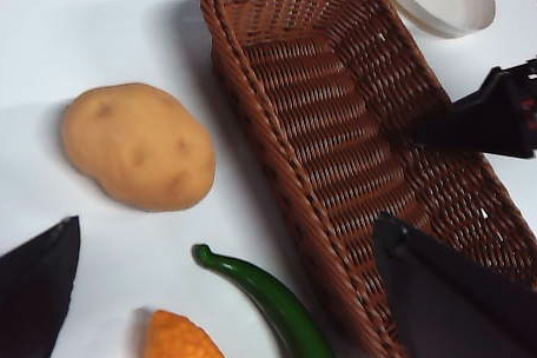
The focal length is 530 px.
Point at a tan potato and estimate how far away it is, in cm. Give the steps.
Location: (131, 136)
Endpoints: (79, 95), (203, 196)
Size in the image = √((203 − 79)² + (196 − 95)²) = 160 px
Real size ≈ 9.2 cm
Distance = focal length × real size ÷ size in the image = 530 × 9.2 ÷ 160 = 30.5 cm
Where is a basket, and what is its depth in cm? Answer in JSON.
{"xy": [330, 83], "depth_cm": 45.2}
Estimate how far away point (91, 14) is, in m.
0.387
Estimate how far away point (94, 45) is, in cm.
37.6
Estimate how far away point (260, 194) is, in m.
0.384
